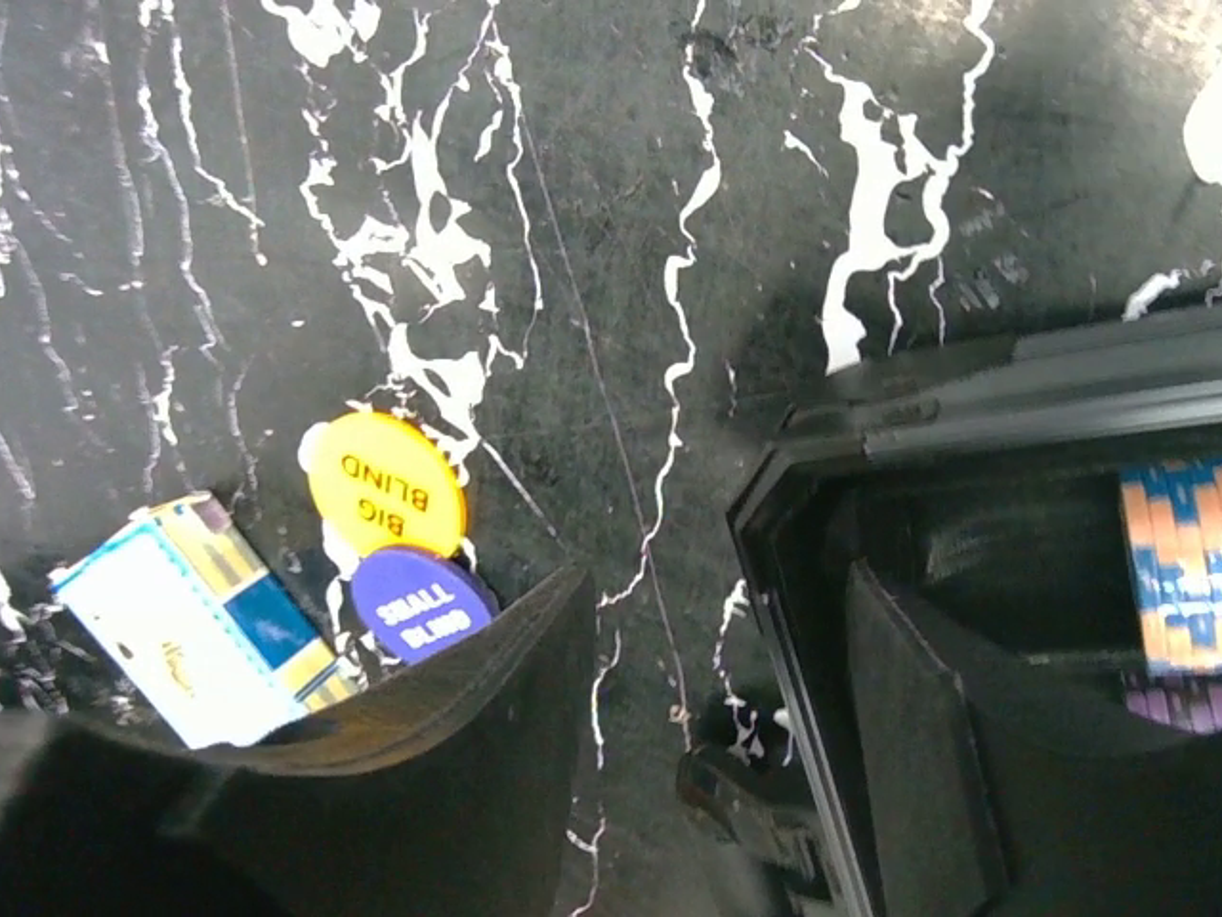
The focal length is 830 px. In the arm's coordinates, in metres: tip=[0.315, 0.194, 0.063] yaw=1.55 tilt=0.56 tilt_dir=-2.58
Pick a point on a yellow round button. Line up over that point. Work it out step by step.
Yellow round button: at (384, 488)
Where the gripper would land: (763, 464)
Gap right in the picture ≈ -0.108 m
Gap up in the picture ≈ -0.020 m
Picture right, in the arm's axes = (cos(yaw), sin(yaw)) = (cos(1.55), sin(1.55)) = (0.021, 1.000)
Picture up, in the arm's axes = (-sin(yaw), cos(yaw)) = (-1.000, 0.021)
Move = gap right × picture right + gap up × picture up = -0.108 × (0.021, 1.000) + (-0.020) × (-1.000, 0.021) = (0.018, -0.108) m
Goal = tip + move = (0.315, 0.194) + (0.018, -0.108) = (0.333, 0.086) m
Length of the move = √(0.018² + (-0.108)²) = 0.109 m
Lined up already (within 0.02 m)? 0.109 ≥ 0.02, so no
